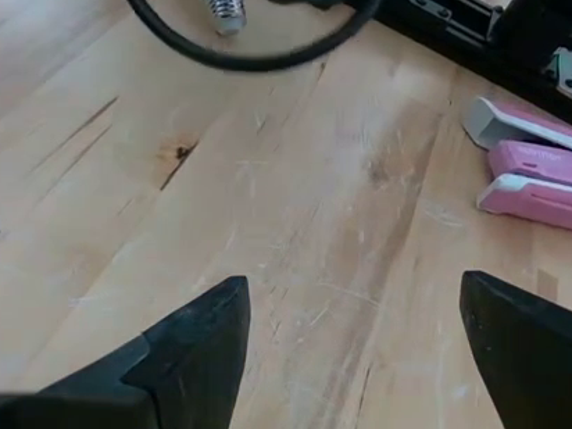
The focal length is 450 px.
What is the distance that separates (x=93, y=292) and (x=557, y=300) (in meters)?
0.26

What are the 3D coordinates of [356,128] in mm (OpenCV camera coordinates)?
(47, -57, 300)

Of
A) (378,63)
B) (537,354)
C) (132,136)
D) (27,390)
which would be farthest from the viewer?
(378,63)

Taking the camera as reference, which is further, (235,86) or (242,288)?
(235,86)

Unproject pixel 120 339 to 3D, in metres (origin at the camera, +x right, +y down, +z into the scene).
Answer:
(-0.071, 0.053, 0.194)

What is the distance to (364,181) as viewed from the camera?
277mm

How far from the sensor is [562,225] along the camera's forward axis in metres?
0.29

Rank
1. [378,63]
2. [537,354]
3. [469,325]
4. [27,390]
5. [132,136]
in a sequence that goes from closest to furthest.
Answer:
[537,354]
[469,325]
[27,390]
[132,136]
[378,63]

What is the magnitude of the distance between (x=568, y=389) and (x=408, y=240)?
20.0 centimetres

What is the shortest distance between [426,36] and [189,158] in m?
0.23

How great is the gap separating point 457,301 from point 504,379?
0.17 meters

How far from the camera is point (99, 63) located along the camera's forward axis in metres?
0.27

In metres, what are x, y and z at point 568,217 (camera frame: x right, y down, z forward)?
(0.186, 0.002, 0.284)

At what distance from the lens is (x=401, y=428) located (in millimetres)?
204

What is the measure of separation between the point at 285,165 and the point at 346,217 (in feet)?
0.15

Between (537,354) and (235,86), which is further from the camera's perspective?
(235,86)

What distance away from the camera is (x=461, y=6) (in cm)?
37.6

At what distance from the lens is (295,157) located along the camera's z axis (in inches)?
10.74

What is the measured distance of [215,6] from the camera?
0.30 metres

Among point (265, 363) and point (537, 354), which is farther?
point (265, 363)

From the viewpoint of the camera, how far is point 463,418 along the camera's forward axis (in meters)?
0.21

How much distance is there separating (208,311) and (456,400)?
18.3 centimetres

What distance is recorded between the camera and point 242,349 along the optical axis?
0.10m
